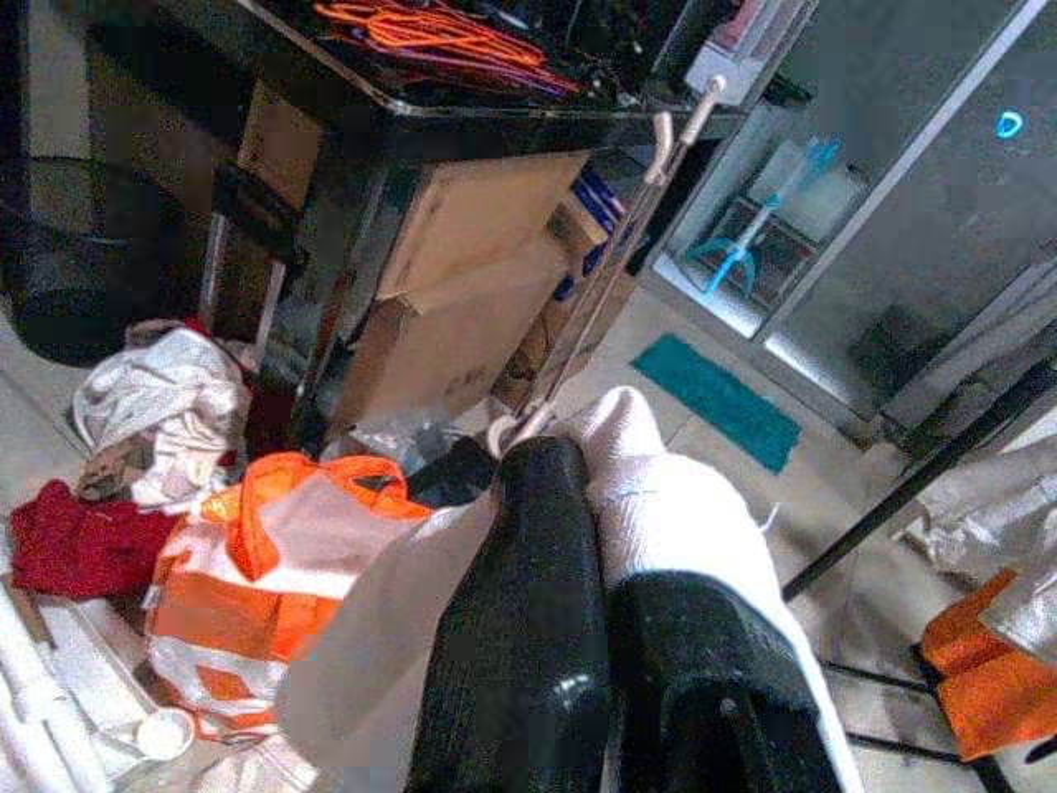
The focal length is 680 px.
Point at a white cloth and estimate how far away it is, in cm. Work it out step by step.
Pixel: (174, 392)
Endpoints: (115, 354), (215, 466)
Size in pixels = √((215 - 115)² + (466 - 354)²) = 150 px
Actual size ≈ 21.9 cm
Distance from the camera = focal length × actual size / size in pixels = 680 × 21.9 / 150 = 99.3 cm
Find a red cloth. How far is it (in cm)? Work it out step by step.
Pixel: (78, 549)
Endpoints: (72, 596), (99, 502)
Size in pixels = √((99 - 72)² + (596 - 502)²) = 98 px
Actual size ≈ 13.0 cm
Distance from the camera = focal length × actual size / size in pixels = 680 × 13.0 / 98 = 90.2 cm
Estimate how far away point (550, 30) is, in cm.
110.3
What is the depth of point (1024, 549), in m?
1.016
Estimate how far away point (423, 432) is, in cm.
111.6
